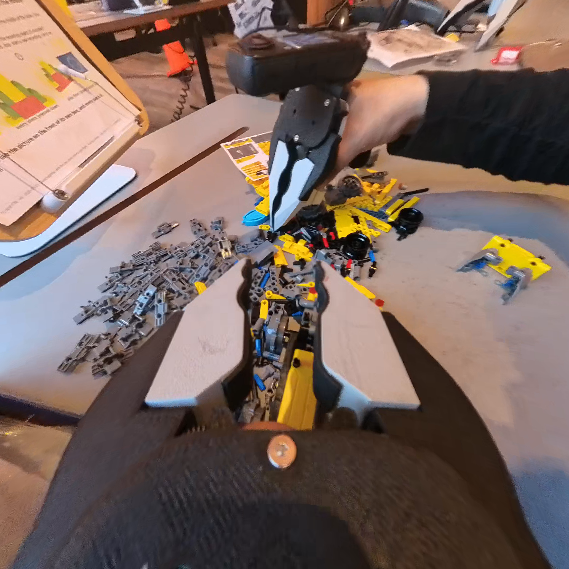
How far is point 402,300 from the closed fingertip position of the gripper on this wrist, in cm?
17.2

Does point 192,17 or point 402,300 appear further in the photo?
point 192,17

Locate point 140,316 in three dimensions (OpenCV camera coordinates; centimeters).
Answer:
(-15.0, 3.3, 24.9)

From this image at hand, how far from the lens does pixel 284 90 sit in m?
0.187

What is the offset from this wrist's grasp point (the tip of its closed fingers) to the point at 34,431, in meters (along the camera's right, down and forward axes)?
(-0.175, 0.118, 0.015)

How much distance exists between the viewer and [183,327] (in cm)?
8.5

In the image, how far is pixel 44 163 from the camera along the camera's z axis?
267 millimetres

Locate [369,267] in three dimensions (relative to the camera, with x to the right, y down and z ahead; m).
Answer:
(0.102, -0.021, 0.284)

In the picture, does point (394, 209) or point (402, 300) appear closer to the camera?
point (402, 300)

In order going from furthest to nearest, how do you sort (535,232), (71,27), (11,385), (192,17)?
(192,17)
(71,27)
(535,232)
(11,385)

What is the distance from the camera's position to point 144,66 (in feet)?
10.241

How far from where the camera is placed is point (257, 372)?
0.723 ft

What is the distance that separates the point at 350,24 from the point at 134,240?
922mm

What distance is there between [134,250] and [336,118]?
0.937 ft

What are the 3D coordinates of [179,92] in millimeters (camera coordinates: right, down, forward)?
(-1126, -2057, 2551)

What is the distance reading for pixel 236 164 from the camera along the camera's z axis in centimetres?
43.2

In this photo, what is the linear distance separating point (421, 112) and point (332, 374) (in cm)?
28.8

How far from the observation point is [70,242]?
1.077 ft

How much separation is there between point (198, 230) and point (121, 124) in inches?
8.24

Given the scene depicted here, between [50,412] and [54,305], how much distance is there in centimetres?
16.7

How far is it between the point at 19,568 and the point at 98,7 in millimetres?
2347

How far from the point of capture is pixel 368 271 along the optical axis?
0.287m

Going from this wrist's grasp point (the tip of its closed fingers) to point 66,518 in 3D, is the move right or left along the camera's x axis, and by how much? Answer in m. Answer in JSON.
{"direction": "left", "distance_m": 0.040}

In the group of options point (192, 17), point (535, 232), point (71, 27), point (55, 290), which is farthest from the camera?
point (192, 17)

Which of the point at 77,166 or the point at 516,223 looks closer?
the point at 77,166

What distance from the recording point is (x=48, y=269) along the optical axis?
0.301 m

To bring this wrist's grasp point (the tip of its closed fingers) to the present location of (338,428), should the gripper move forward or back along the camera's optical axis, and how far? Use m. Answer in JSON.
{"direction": "back", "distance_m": 0.096}
